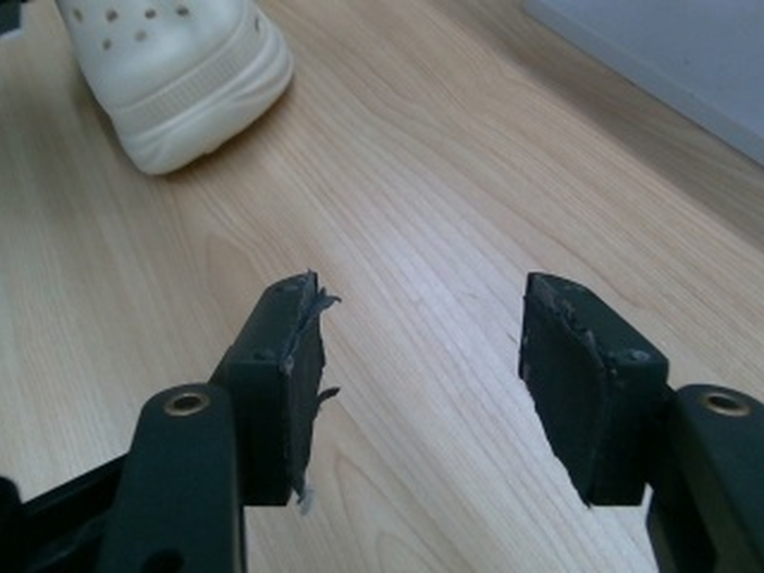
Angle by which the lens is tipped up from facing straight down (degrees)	32°
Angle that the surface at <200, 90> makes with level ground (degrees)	69°
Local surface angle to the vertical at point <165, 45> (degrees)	52°
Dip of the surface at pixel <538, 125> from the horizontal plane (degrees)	0°
